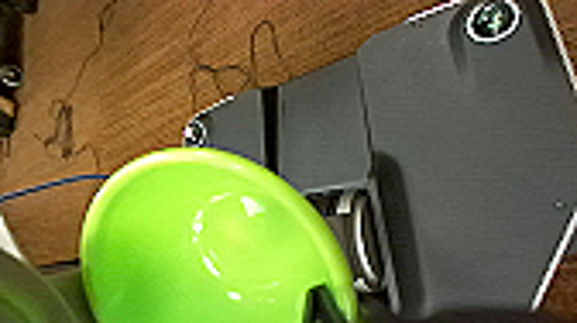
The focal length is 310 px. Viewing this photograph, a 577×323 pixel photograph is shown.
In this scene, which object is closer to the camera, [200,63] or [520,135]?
[520,135]

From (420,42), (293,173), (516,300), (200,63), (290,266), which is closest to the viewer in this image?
(290,266)

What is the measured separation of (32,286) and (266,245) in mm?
92

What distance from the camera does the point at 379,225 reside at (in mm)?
375

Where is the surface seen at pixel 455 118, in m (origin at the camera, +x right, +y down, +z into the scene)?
(0.214, -0.055, 0.397)

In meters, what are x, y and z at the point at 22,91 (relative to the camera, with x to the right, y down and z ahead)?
(-1.251, -0.333, 1.461)

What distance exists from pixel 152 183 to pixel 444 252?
0.351 metres

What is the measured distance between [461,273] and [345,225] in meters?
0.151

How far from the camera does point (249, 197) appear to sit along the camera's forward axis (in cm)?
15.1

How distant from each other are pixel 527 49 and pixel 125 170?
44.0cm

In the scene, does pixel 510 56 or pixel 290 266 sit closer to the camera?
pixel 290 266

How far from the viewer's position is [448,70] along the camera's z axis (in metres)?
0.411

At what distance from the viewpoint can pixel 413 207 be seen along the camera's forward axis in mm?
395

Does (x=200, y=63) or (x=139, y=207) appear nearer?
(x=139, y=207)

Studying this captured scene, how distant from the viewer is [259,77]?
726mm

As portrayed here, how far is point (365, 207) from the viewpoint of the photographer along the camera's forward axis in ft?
1.222

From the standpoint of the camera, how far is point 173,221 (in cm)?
16.4

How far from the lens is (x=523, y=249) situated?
1.107ft

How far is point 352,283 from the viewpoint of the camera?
121 millimetres

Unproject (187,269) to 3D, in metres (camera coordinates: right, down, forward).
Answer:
(-0.054, 0.059, 0.167)

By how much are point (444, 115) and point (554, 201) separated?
0.150m

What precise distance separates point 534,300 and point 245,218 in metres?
0.345

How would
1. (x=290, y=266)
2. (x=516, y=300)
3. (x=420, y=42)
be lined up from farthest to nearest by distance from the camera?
(x=420, y=42) → (x=516, y=300) → (x=290, y=266)
